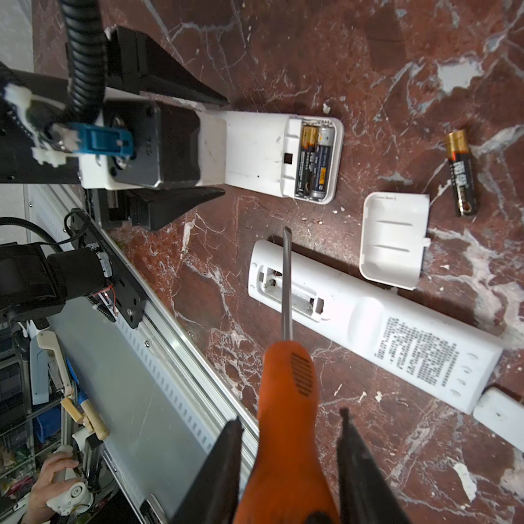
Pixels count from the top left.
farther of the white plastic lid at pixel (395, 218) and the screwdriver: white plastic lid
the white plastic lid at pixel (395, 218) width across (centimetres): 4
